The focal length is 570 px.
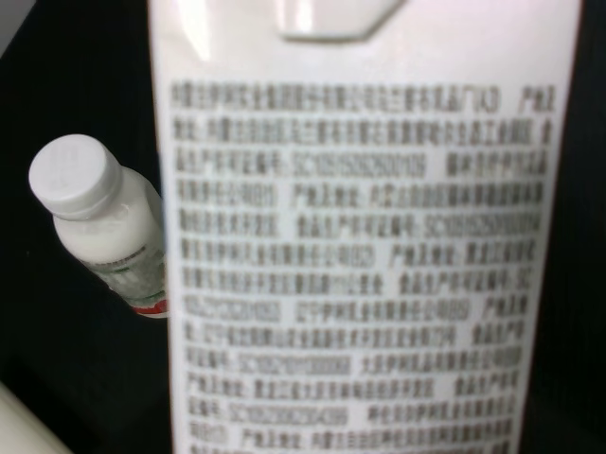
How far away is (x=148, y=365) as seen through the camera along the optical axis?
1.229ft

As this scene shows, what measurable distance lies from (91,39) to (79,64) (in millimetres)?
29

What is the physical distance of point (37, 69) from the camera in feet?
1.652

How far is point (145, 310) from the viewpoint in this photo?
369 mm

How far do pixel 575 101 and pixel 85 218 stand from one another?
0.362 metres

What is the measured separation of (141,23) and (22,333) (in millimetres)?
288

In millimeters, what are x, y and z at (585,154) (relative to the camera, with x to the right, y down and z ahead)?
(201, -55, 420)

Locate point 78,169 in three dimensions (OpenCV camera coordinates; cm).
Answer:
(-11.0, -2.9, 27.8)

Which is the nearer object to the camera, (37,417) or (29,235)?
(37,417)

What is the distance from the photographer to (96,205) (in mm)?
282

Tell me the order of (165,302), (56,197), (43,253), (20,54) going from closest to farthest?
(56,197), (165,302), (43,253), (20,54)

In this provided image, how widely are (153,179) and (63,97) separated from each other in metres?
0.120

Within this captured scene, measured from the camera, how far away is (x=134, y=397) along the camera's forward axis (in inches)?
14.40

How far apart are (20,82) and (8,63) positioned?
0.091ft

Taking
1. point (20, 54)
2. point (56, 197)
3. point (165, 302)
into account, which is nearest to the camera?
point (56, 197)

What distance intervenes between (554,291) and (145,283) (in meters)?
0.258

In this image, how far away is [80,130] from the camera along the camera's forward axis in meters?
0.469

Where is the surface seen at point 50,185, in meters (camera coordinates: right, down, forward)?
(-0.123, -0.021, 0.276)

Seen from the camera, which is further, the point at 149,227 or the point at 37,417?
the point at 37,417

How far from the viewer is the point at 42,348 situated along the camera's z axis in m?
0.387

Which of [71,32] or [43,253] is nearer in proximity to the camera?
[43,253]

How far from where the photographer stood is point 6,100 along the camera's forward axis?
0.492 meters

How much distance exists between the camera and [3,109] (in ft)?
1.599
